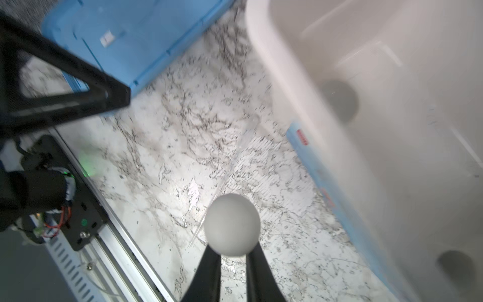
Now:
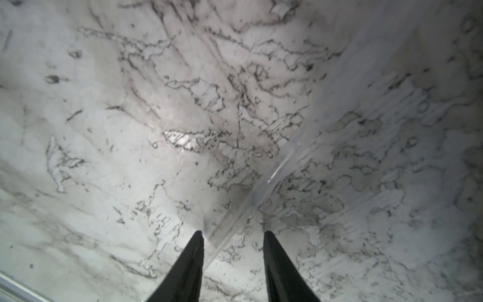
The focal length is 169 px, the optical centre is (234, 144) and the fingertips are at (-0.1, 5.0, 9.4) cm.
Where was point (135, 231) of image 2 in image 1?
[182, 200]
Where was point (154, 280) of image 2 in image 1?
[185, 229]
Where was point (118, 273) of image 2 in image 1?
[171, 225]
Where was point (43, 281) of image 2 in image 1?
[138, 232]
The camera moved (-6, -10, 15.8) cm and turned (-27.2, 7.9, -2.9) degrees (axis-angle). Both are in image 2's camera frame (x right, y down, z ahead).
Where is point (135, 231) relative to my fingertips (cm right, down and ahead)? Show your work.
In image 1: (182, 200)
Lens distortion: small
Corrected for the turn = (182, 200) rotated by (27.2, -7.9, 2.9) degrees = (157, 115)
Shift in y = 115 - 231 = -116 px
Pixels from centre = 115 - 144 = -29 px
Depth = (focal length × move down - pixels from centre × move ahead) / shift = (169 × (-10) - (-29) × 15.8) / (-116) = (-1690 - (-458.2)) / (-116) = -1231.8 / (-116) = 10.6 cm
Right of the camera ≈ -6.2 cm
Down from the camera ≈ 5.1 cm
Offset = (right, down, depth) - fingertips = (-6.2, 5.1, 10.6) - (-0.1, 5.0, 9.4) = (-6.1, 0.1, 1.2) cm
Would the fingertips close on that exact spot? no
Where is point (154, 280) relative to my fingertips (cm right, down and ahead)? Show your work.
In image 1: (185, 229)
Lens distortion: small
Corrected for the turn = (185, 229) rotated by (27.2, -7.9, 2.9) degrees = (163, 141)
Shift in y = 141 - 280 = -139 px
Pixels from centre = 141 - 144 = -3 px
Depth = (focal length × move down - pixels from centre × move ahead) / shift = (169 × (-10) - (-3) × 15.8) / (-139) = (-1690 - (-47.4)) / (-139) = -1642.6 / (-139) = 11.8 cm
Right of the camera ≈ -5.6 cm
Down from the camera ≈ 8.9 cm
Offset = (right, down, depth) - fingertips = (-5.6, 8.9, 11.8) - (-0.1, 5.0, 9.4) = (-5.5, 3.9, 2.4) cm
Would the fingertips close on that exact spot? no
